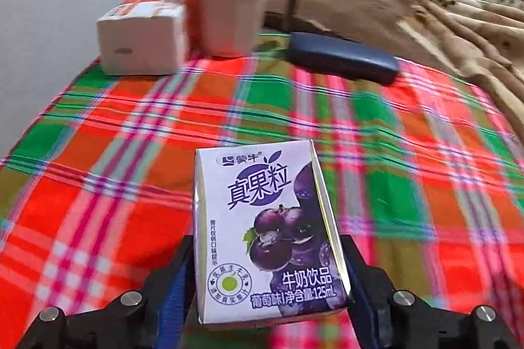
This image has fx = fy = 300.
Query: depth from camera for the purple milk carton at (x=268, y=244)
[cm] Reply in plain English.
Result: The purple milk carton at (x=268, y=244) appears at a camera distance of 9.6cm.
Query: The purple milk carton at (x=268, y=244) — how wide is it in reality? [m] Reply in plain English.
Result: A gripper closing on the purple milk carton at (x=268, y=244) needs an opening of about 0.050m.
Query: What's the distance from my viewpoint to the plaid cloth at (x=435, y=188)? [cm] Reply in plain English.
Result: The plaid cloth at (x=435, y=188) appears at a camera distance of 21.9cm.
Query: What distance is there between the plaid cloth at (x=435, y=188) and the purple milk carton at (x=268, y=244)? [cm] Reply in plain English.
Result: In the real scene, the plaid cloth at (x=435, y=188) and the purple milk carton at (x=268, y=244) are separated by 18.6cm, point to point.
